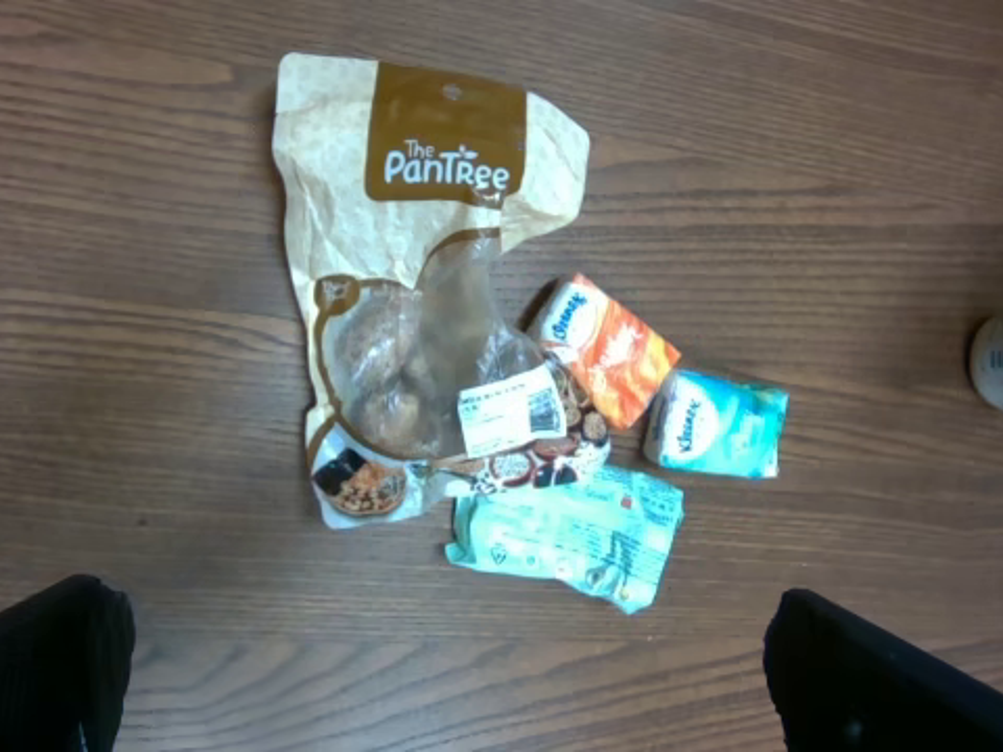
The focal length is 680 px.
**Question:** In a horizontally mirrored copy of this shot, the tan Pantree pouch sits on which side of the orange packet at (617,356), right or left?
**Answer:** right

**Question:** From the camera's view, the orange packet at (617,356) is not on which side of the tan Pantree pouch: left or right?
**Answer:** left

